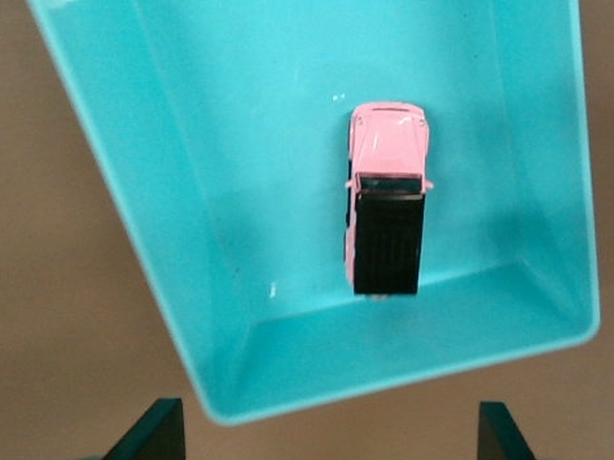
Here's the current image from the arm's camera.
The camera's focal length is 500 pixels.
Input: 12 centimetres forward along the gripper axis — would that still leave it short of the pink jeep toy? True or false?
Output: True.
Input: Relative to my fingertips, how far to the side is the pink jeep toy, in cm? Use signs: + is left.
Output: -2.4
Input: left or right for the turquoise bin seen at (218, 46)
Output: left
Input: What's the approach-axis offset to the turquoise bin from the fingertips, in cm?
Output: 19.8
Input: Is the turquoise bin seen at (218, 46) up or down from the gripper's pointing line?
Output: up
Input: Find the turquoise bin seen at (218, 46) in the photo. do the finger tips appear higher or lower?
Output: Lower.
